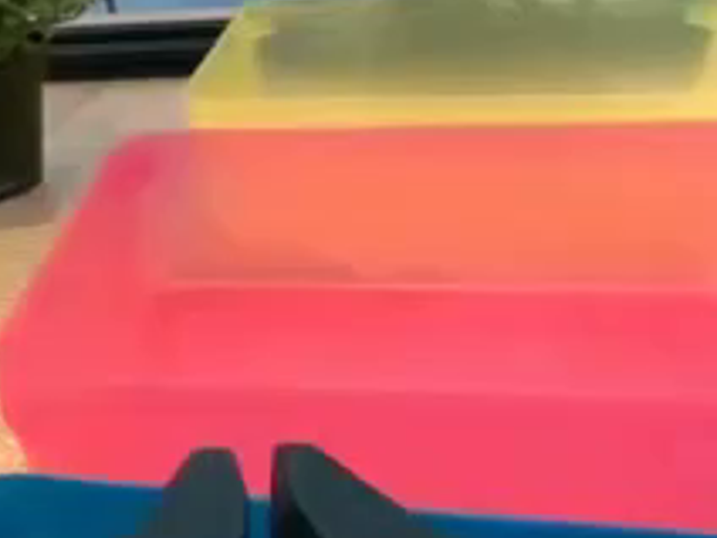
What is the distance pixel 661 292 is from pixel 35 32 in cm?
29.1

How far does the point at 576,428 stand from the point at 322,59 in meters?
0.389

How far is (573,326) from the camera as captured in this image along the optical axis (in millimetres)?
423

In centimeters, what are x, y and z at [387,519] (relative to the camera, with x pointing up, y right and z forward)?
(-2.0, 0.2, 8.8)

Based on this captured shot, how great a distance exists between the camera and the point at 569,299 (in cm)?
44.0

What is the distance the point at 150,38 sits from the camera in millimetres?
744

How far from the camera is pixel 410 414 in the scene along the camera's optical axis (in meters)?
0.272

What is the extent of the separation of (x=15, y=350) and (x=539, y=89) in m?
0.379

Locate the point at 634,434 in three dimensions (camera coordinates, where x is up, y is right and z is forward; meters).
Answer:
(-0.039, 0.062, 0.270)

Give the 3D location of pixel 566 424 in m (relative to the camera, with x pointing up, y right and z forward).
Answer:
(-0.037, 0.047, 0.271)

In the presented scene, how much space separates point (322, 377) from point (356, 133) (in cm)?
9.6

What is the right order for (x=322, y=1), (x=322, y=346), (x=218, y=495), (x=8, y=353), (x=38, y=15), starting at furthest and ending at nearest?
(x=322, y=1) → (x=38, y=15) → (x=322, y=346) → (x=8, y=353) → (x=218, y=495)

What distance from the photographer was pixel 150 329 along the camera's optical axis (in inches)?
16.40

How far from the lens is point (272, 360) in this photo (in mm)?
402

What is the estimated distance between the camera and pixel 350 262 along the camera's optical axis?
17.57 inches

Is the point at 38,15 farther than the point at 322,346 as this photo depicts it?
Yes

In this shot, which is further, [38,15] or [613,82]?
[613,82]

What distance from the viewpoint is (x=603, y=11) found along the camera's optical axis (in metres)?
0.620

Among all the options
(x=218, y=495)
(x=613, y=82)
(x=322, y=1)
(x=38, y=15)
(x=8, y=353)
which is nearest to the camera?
(x=218, y=495)

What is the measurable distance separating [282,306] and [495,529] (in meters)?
0.220

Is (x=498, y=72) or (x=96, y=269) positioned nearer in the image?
(x=96, y=269)

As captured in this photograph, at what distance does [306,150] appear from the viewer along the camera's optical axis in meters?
0.430

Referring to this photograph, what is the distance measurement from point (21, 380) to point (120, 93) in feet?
1.401
